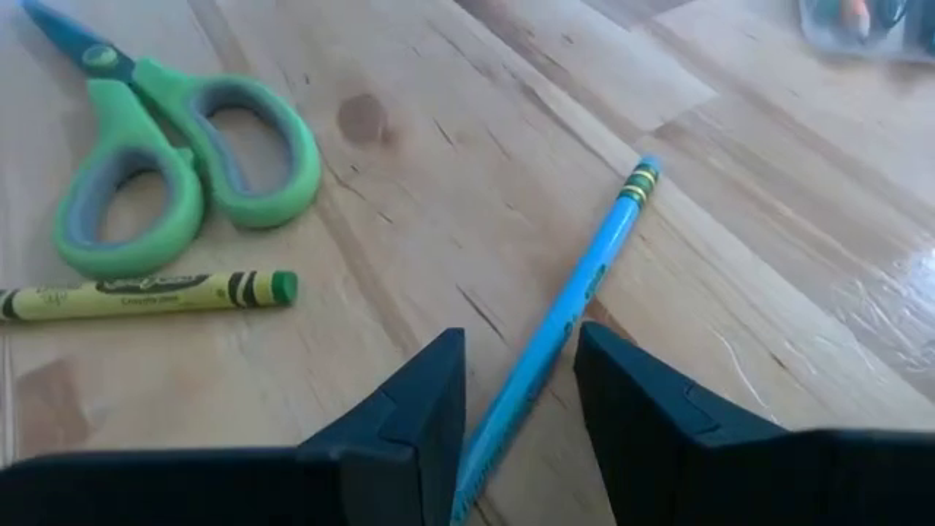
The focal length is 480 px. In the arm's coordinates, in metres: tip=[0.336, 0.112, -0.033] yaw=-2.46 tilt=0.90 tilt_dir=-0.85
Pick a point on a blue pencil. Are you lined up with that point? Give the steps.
Blue pencil: pixel (563, 325)
Spot straight below the gripper: (523, 343)
Offset right in the picture ~ 0.007 m
Offset up in the picture ~ -0.004 m
Picture right, in the arm's axes = (cos(yaw), sin(yaw)) = (cos(-2.46), sin(-2.46)) = (-0.777, -0.630)
Picture up, in the arm's axes = (-sin(yaw), cos(yaw)) = (0.630, -0.777)
Move = offset right * picture right + offset up * picture up = 0.007 * (-0.777, -0.630) + (-0.004) * (0.630, -0.777) = (-0.008, -0.001) m
New position = tip + move = (0.336, 0.112) + (-0.008, -0.001) = (0.328, 0.111) m
Distance to move = sqrt((-0.008)**2 + (-0.001)**2) = 0.008 m
Lined up (within 0.02 m)? 0.008 < 0.02, so yes
